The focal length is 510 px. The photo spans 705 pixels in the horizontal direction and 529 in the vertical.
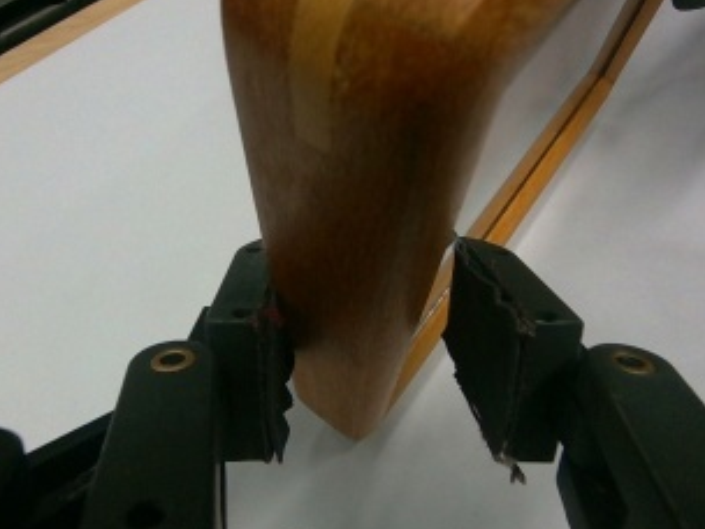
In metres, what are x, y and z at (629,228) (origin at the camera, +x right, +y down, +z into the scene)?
(0.093, -0.012, 0.173)

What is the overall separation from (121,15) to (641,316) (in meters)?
0.352

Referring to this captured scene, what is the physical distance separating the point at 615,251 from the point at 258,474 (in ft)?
0.432

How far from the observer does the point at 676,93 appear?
0.210 meters

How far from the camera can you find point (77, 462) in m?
0.064

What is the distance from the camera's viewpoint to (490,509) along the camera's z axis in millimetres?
128

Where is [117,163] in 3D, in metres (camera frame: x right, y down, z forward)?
(-0.112, -0.048, 0.232)

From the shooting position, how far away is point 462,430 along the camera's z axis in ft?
0.459

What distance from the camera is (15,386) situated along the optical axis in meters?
0.166

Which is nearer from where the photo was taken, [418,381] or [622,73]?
[418,381]

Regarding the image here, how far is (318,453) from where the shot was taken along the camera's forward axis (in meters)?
0.141

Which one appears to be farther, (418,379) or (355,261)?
(418,379)

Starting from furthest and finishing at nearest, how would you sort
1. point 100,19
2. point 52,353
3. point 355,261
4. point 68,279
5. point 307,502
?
point 100,19 > point 68,279 > point 52,353 > point 307,502 > point 355,261

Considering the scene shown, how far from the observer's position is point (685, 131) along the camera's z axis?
0.197 metres

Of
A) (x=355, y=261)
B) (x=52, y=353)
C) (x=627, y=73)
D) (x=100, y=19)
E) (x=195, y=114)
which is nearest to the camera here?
(x=355, y=261)

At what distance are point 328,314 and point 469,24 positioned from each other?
0.049 metres

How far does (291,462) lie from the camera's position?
5.52 inches

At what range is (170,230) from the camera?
201mm

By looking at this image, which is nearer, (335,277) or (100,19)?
(335,277)

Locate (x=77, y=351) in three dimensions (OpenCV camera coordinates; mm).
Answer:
(-97, 31, 171)

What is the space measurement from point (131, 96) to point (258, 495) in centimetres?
22.3

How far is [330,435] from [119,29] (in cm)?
30.4

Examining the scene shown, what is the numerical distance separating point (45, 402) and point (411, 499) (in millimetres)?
122
